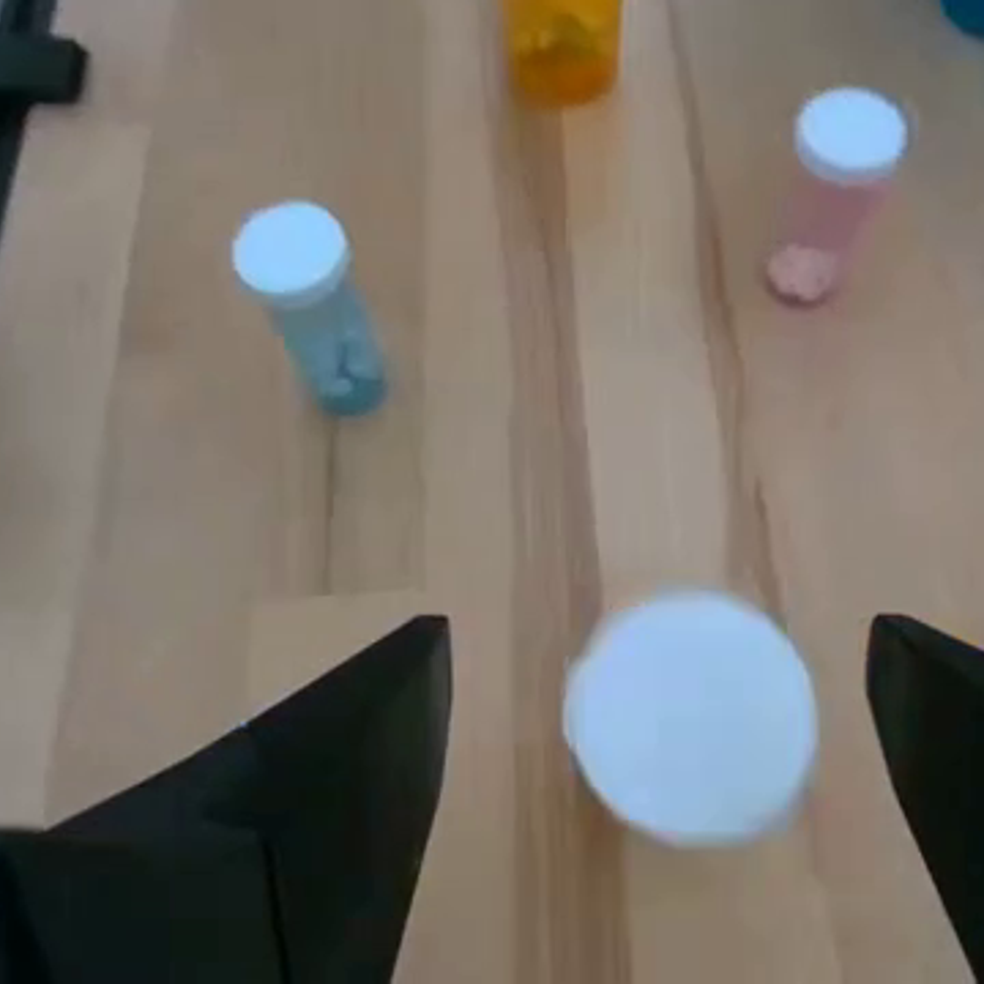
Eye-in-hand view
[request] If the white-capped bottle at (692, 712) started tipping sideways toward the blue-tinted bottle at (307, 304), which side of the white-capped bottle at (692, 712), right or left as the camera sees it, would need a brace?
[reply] left
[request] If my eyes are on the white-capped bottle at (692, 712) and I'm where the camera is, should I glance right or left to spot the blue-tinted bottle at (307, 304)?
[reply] left
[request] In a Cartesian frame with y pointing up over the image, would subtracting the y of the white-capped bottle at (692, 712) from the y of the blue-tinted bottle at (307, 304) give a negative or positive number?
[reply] positive
